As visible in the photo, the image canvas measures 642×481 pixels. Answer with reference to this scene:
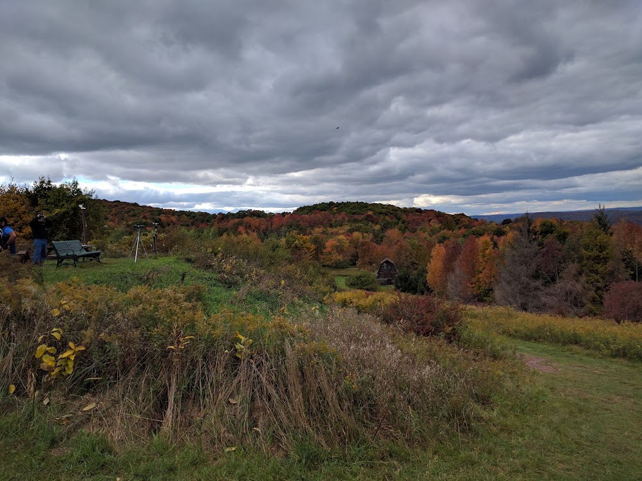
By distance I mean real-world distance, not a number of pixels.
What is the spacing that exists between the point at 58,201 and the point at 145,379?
91.8ft

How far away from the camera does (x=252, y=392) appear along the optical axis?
401cm

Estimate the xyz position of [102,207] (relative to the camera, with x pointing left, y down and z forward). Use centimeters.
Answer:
(1701, -256, 2889)

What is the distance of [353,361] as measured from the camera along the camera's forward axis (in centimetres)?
430

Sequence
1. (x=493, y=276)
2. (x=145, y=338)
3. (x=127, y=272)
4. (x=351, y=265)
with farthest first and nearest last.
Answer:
(x=351, y=265), (x=493, y=276), (x=127, y=272), (x=145, y=338)

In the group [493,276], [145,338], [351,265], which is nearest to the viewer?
[145,338]

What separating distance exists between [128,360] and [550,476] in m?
4.45

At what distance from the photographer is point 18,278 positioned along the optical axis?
21.5ft

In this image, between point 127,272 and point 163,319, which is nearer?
point 163,319

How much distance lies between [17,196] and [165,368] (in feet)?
98.3

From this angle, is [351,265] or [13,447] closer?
[13,447]

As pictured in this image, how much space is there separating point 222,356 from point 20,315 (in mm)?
2756

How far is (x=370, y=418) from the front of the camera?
3.96 m

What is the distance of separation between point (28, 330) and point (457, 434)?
518 centimetres

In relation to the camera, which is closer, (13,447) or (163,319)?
(13,447)

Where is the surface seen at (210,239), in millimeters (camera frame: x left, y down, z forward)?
(4388, -30, 14730)

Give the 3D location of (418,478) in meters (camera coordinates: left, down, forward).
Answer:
(-0.87, 2.12, 3.32)

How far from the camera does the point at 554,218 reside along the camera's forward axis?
181 ft

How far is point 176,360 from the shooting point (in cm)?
408

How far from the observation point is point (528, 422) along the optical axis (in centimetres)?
463

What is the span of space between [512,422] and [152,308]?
15.2 ft

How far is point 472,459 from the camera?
12.1 feet

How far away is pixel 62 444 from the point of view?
3492mm
